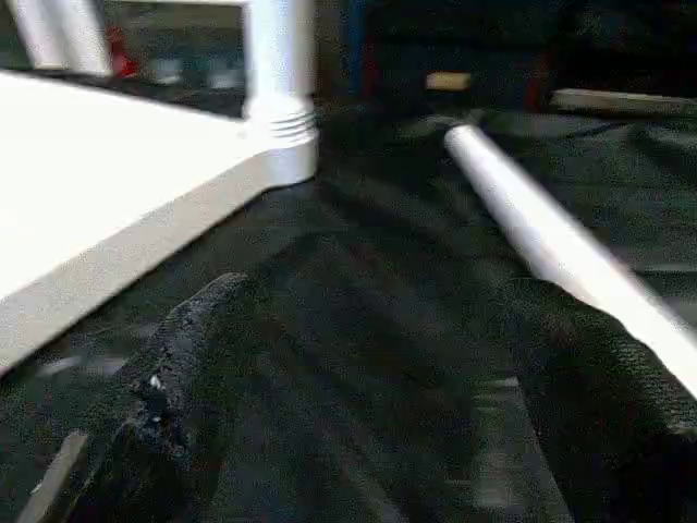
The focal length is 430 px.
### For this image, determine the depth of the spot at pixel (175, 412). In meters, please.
Its depth is about 0.067 m.

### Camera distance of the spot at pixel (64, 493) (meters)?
Approximately 0.052 m.

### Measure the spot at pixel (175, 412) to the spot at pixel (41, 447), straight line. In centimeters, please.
Close to 14.0 cm.

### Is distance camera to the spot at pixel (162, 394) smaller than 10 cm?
Yes.

